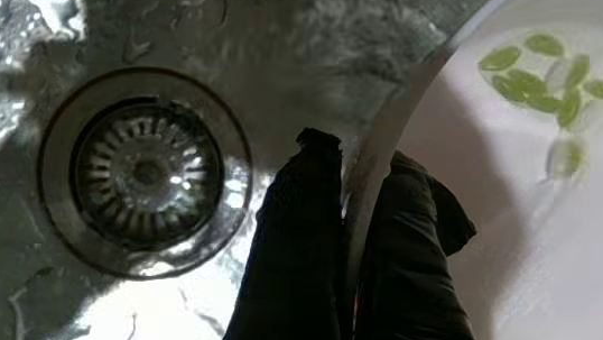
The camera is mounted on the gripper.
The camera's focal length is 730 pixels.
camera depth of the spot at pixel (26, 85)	14.9 in
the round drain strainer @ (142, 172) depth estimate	15.6 in
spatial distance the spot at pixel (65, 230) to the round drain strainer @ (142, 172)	2.0 in
